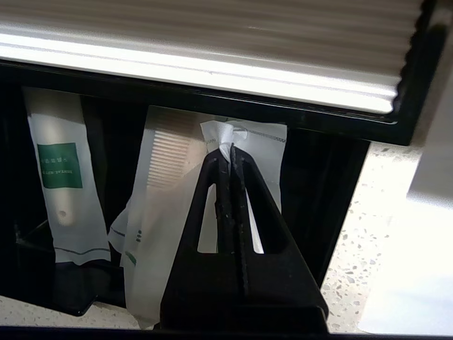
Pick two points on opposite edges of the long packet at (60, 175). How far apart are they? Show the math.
Real size ≈ 3.2 cm
Opposite edges: (41, 179), (92, 169)
Size in the image = √((92 − 41)² + (179 − 169)²) = 52 px
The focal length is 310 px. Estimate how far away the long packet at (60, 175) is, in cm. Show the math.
Distance = focal length × real size / size in the image = 310 × 3.2 / 52 = 19.1 cm
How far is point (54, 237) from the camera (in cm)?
20.2
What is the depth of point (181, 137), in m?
0.151
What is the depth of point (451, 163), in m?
0.283
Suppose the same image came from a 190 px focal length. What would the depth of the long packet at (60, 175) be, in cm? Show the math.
Distance = focal length × real size / size in the image = 190 × 3.2 / 52 = 11.7 cm
